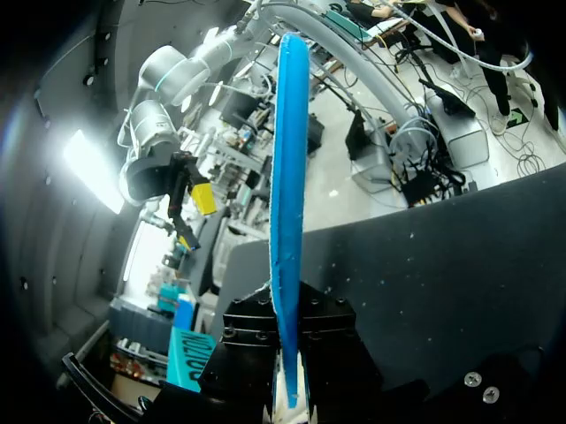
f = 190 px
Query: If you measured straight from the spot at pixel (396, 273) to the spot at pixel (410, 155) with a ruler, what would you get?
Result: ~967 mm
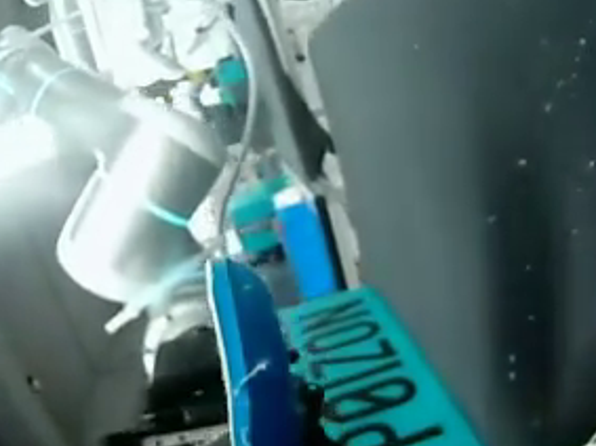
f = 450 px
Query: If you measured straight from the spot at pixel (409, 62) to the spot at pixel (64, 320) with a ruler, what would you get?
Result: ~4683 mm
